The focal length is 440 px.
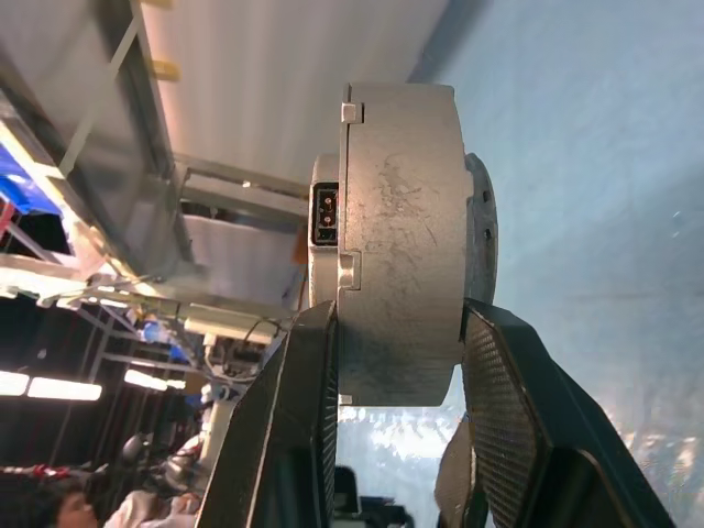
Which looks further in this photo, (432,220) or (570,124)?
(570,124)

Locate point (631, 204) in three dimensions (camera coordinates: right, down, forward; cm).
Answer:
(14.0, -3.2, 21.3)

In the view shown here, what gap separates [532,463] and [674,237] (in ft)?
0.57

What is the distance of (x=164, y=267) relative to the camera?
104.7cm

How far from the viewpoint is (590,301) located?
9.05 inches

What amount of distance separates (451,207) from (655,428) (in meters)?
0.16

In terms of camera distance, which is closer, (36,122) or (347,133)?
(347,133)

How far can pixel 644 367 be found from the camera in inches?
7.58

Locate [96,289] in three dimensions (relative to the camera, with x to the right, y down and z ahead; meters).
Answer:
(-0.555, 0.048, 0.957)

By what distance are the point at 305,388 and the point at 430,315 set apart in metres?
0.03

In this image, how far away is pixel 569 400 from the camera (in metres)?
0.07

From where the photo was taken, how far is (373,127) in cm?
9.9

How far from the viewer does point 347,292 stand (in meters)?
0.09

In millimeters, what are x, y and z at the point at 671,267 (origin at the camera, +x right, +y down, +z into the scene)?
(140, 0, 186)

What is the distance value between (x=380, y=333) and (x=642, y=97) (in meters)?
0.22

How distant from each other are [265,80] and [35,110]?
0.44m

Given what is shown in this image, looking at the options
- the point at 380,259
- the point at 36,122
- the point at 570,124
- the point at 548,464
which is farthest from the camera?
the point at 36,122

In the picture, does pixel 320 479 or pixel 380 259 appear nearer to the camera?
pixel 320 479

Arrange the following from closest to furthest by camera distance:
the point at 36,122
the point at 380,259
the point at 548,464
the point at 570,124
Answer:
the point at 548,464 < the point at 380,259 < the point at 570,124 < the point at 36,122

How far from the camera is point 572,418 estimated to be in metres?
0.06

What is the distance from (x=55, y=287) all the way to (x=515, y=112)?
0.96 meters

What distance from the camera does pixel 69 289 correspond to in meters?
0.92

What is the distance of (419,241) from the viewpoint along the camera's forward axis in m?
0.09
